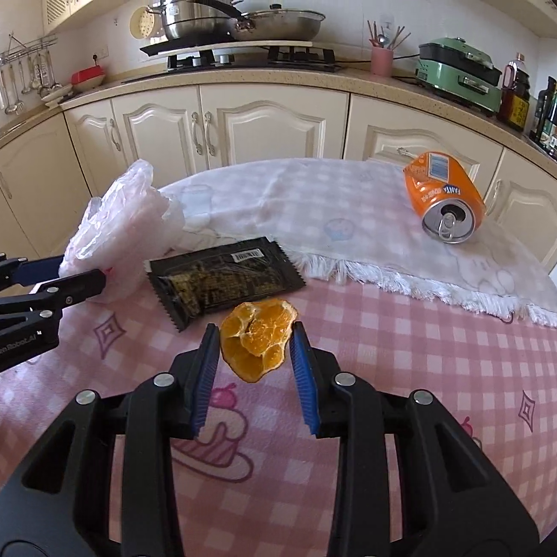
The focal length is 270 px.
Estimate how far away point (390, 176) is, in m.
0.28
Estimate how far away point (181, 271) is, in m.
0.17
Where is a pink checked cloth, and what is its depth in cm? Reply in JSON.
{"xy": [424, 364], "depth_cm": 13.1}
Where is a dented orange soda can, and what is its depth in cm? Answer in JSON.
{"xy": [443, 196], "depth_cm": 17.2}
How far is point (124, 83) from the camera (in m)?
0.71
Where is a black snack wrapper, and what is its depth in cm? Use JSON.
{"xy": [224, 278], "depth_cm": 17.0}
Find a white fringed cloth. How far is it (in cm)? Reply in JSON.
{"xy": [338, 214], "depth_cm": 23.0}
